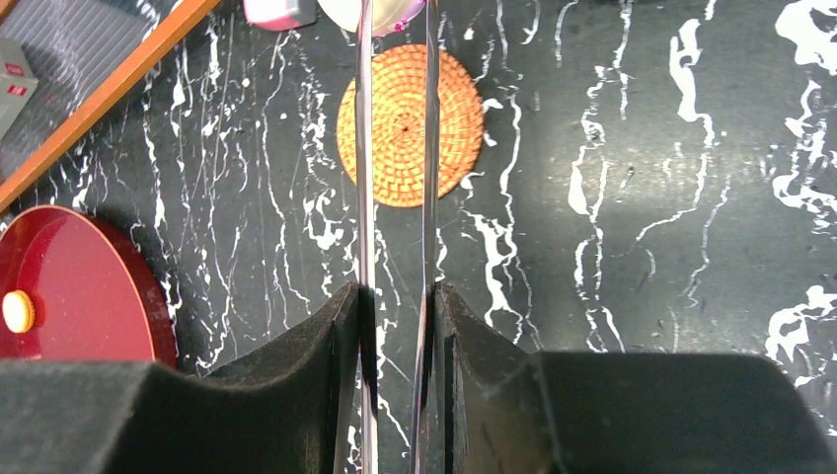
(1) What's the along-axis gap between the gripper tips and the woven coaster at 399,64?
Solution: The woven coaster at 399,64 lies ahead of the gripper tips, along the gripper axis, by 7.5 inches.
